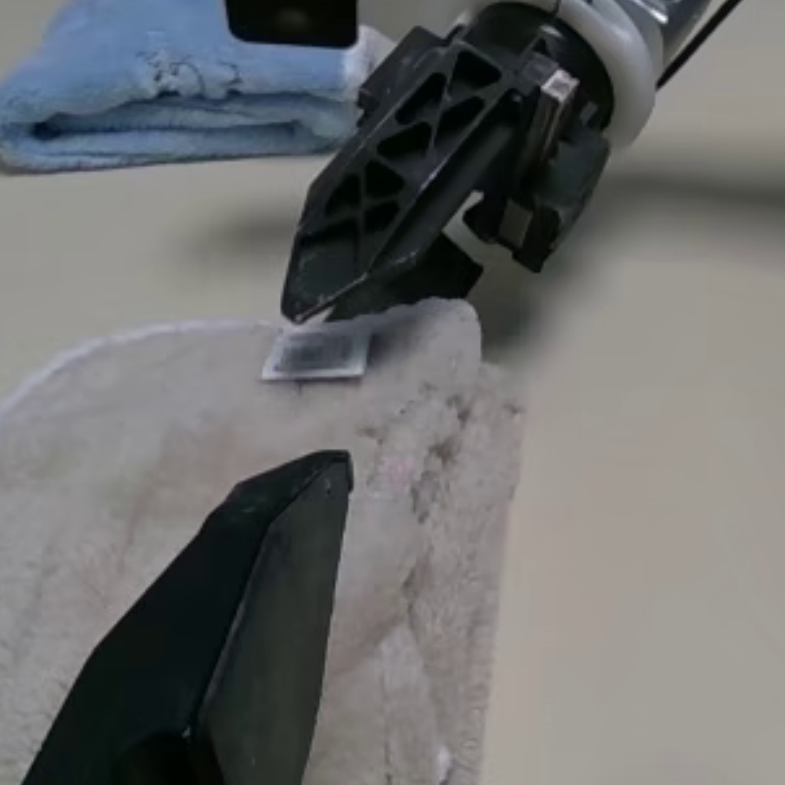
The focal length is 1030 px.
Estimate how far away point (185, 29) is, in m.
0.441
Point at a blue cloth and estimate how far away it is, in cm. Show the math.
Location: (139, 76)
Opposite edges: (2, 80), (368, 53)
Size in pixels = √((368 - 2)² + (80 - 53)²) = 367 px
True size ≈ 15.5 cm
Distance from the camera = focal length × true size / size in pixels = 1030 × 15.5 / 367 = 43.5 cm
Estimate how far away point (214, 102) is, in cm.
42.9
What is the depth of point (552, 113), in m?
0.283
